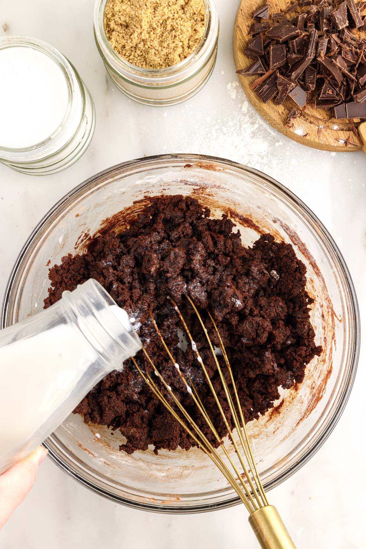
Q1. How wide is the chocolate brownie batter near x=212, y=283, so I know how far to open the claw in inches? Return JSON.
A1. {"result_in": 7}

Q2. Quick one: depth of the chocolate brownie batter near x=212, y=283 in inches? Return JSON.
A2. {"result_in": 13}

